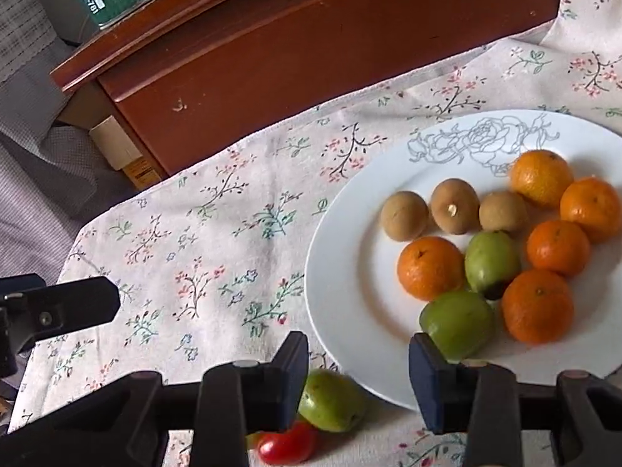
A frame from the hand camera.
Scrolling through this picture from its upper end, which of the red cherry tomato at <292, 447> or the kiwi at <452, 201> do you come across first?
the kiwi

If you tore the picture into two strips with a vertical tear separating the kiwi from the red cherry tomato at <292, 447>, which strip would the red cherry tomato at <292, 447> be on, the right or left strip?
left

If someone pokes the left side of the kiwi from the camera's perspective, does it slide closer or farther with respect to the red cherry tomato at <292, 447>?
farther

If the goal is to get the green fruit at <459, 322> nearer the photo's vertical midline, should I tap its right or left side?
right

